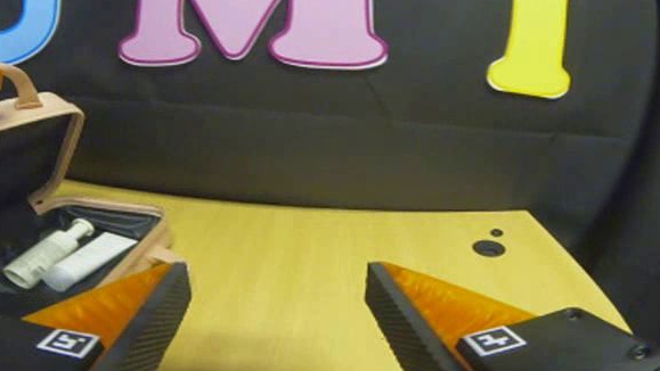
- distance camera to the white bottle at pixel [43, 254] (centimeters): 37
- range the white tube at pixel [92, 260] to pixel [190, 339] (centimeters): 20
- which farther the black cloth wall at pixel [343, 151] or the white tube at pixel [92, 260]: black cloth wall
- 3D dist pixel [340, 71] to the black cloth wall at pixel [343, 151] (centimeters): 14
